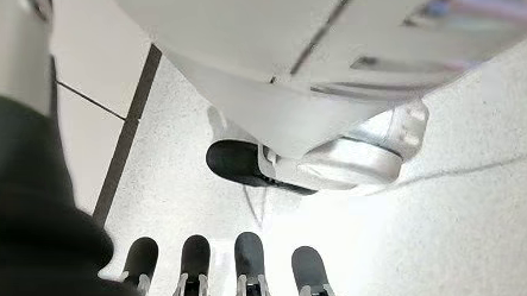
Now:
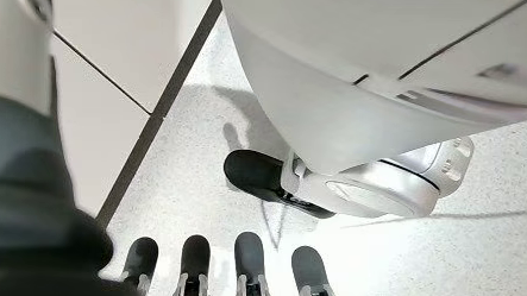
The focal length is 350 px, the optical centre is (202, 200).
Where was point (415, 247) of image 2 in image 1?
[400, 210]
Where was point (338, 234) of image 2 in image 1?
[325, 208]
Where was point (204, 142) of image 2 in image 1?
[183, 138]
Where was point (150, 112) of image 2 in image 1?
[124, 117]
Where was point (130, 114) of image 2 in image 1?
[104, 123]
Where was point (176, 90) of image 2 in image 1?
[146, 93]
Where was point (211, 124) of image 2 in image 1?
[187, 119]
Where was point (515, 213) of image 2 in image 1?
[490, 162]
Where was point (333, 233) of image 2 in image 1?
[320, 208]
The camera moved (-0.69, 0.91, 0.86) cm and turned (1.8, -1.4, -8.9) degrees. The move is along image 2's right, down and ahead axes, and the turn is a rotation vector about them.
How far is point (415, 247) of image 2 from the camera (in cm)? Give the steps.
Match in image 1: (400, 210)
Lens distortion: small
Corrected for the turn = (400, 210) rotated by (-1.8, 1.4, 8.9) degrees = (407, 253)
Disparity in x = 407 − 415 = -8 px, too small to triangulate
Depth ≈ 53.4 cm
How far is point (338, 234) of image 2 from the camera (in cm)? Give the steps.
Match in image 1: (325, 208)
Lens distortion: small
Corrected for the turn = (325, 208) rotated by (-1.8, 1.4, 8.9) degrees = (331, 239)
Disparity in x = 331 − 338 = -7 px, too small to triangulate
Depth ≈ 55.4 cm
